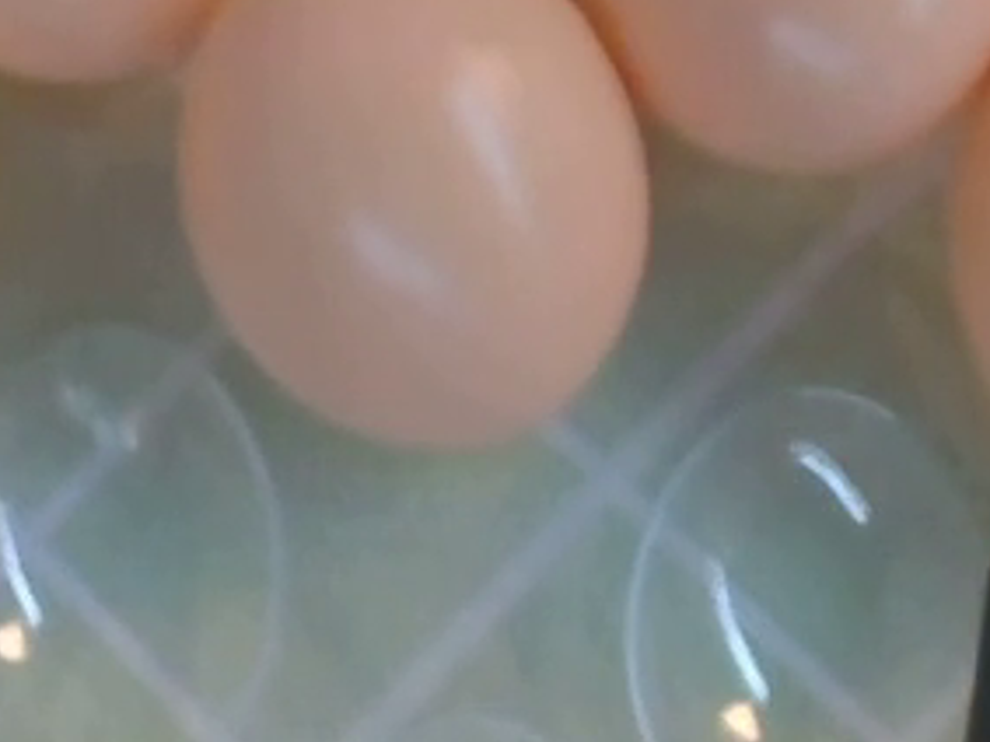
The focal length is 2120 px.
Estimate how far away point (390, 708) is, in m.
0.216
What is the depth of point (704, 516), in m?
0.215
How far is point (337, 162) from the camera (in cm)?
17.9
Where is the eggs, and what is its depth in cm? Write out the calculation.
Pixel: (414, 173)
Edge pixels: (180, 180), (645, 180)
Apparent span = 645 - 180 = 465 px
Actual span ≈ 4.1 cm
Depth = focal length * actual span / apparent span = 2120 * 4.1 / 465 = 18.7 cm
